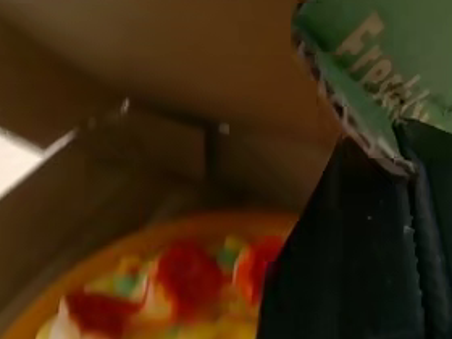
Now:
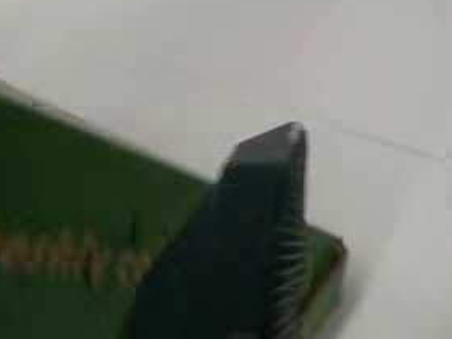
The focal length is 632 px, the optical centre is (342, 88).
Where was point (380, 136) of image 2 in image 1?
out of view
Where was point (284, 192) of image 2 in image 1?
on the gripper
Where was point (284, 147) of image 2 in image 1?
on the gripper
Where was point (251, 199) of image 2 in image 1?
on the gripper
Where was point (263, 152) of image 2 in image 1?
on the gripper
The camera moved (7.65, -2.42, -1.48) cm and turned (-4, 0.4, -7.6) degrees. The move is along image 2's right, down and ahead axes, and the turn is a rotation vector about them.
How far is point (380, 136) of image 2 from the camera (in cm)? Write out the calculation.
Match in image 1: out of view, so can't triangulate
Depth by eye: about 36.9 cm
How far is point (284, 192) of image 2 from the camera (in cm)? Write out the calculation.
Match in image 1: it moves with the camera, so can't triangulate
Depth by eye: about 7.3 cm
